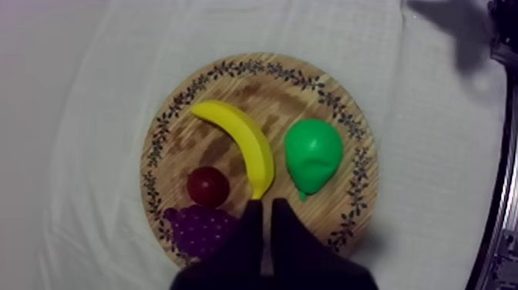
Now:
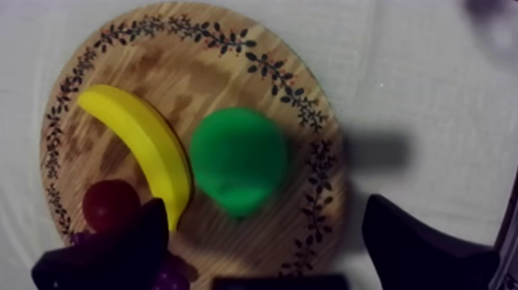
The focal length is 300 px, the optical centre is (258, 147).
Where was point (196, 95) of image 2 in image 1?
[283, 115]
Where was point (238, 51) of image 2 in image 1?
[313, 89]
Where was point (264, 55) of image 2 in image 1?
[329, 93]
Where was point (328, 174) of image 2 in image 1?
[365, 168]
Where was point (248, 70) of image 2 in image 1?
[318, 101]
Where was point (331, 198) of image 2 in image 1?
[366, 184]
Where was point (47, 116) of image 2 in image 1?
[157, 119]
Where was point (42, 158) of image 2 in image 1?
[145, 150]
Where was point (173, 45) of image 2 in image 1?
[269, 81]
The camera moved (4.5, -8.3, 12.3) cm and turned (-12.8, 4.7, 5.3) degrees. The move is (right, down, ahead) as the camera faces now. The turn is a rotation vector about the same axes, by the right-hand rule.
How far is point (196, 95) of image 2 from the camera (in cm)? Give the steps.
In image 1: (283, 115)
Lens distortion: small
With the camera's turn undone = (283, 115) rotated by (12.8, -4.7, -5.3) degrees = (252, 43)
Parallax in x = 252 - 196 = 56 px
Pixels from centre = 252 - 258 = -6 px
Depth = (focal length * move right - pixels from centre * move ahead) / parallax = (300 * 4.5 - (-6) * 12.3) / 56 = (1350 - (-73.8)) / 56 = 1423.8 / 56 = 25.4 cm
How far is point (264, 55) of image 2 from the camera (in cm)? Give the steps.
In image 1: (329, 93)
Lens distortion: small
With the camera's turn undone = (329, 93) rotated by (12.8, -4.7, -5.3) degrees = (299, 15)
Parallax in y = 15 - 55 = -40 px
Pixels from centre = 15 - 147 = -132 px
Depth = (focal length * move down - pixels from centre * move ahead) / parallax = (300 * (-8.3) - (-132) * 12.3) / (-40) = (-2490 - (-1623.6)) / (-40) = -866.4 / (-40) = 21.7 cm
